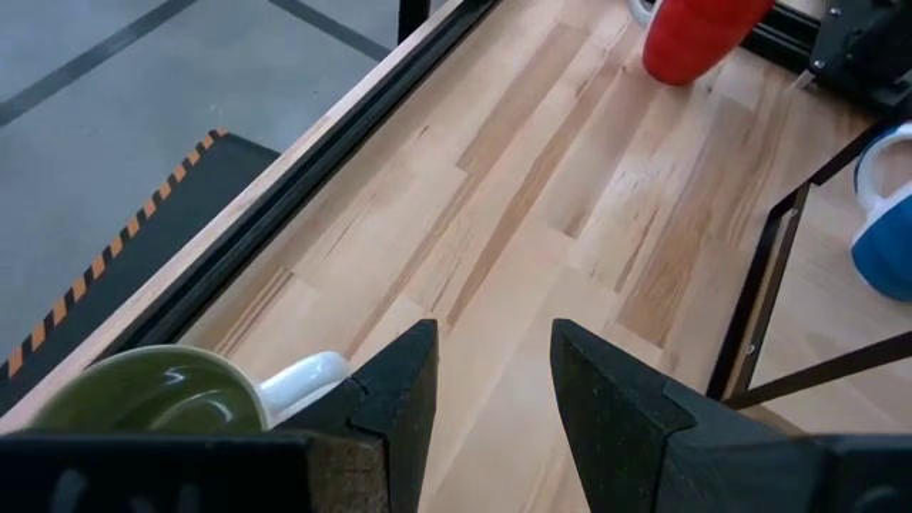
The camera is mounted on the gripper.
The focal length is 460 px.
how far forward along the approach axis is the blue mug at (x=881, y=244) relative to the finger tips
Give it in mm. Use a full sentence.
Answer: In the pointing direction, the distance still to close between the jaws and the blue mug at (x=881, y=244) is 193 mm.
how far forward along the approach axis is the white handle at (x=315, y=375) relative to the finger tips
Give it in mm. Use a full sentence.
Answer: In the pointing direction, the distance still to close between the jaws and the white handle at (x=315, y=375) is 85 mm.
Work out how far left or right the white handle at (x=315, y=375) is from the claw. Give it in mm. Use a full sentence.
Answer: The lateral move that lines the hand up with the white handle at (x=315, y=375) is 77 mm left.
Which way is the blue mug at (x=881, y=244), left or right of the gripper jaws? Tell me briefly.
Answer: The blue mug at (x=881, y=244) lies to the gripper's right.
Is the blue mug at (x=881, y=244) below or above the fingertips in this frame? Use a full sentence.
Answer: The blue mug at (x=881, y=244) appears above the fingertips in the frame.
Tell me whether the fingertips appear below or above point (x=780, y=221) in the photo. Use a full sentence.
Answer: The fingertips appear below point (x=780, y=221) in the photo.
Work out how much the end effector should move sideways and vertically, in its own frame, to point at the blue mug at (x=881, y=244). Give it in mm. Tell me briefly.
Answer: Go 269 mm right and 38 mm down.
